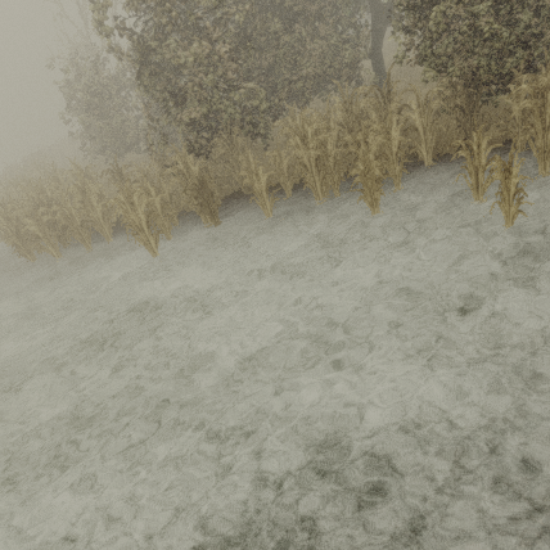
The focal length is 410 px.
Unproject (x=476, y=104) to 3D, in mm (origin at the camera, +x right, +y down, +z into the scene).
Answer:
(4073, -3462, 9045)

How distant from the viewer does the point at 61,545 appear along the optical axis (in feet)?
13.2

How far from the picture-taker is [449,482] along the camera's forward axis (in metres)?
3.60

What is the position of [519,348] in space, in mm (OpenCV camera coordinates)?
(2586, 804, 4605)

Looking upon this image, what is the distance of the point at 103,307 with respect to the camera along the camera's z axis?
845cm

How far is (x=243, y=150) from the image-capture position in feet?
37.0

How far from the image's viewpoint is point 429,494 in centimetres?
355

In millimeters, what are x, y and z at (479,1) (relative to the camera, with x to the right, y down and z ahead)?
(3717, -4993, 8213)

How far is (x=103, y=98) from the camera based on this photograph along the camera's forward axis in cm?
1668

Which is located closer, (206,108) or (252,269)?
(252,269)

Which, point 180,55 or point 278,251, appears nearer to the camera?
point 278,251

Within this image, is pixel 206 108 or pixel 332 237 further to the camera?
pixel 206 108

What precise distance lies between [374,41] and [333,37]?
2.46 meters

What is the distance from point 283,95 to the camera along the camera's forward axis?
1195 cm

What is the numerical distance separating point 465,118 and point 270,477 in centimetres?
846

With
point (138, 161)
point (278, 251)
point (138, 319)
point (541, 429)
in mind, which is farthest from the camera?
point (138, 161)

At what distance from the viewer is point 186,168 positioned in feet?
32.4

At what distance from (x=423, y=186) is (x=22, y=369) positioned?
8.56 m

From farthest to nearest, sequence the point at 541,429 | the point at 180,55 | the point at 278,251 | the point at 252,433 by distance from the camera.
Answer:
the point at 180,55, the point at 278,251, the point at 252,433, the point at 541,429

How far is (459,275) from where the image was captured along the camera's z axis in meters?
5.95

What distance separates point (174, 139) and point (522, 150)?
12559 mm

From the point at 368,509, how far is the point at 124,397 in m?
3.76

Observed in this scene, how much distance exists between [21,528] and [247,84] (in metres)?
10.5
